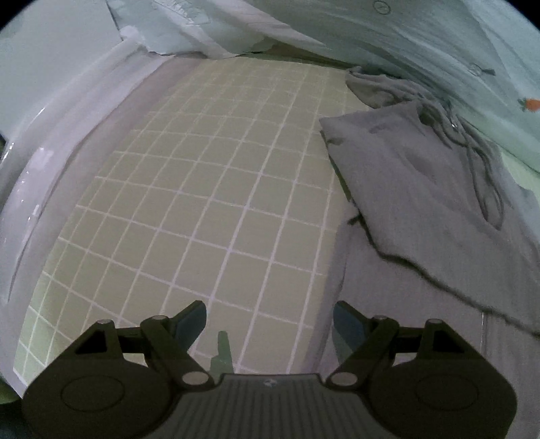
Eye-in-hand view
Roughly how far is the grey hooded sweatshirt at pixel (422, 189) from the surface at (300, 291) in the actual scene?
18 centimetres

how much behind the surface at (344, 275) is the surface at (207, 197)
3 centimetres

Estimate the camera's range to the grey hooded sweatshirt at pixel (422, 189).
25 centimetres

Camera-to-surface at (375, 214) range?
24 centimetres

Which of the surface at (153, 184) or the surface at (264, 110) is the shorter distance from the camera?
The surface at (153, 184)

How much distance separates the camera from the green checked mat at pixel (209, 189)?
25 centimetres

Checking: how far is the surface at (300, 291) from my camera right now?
21 centimetres

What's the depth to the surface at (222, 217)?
24 centimetres

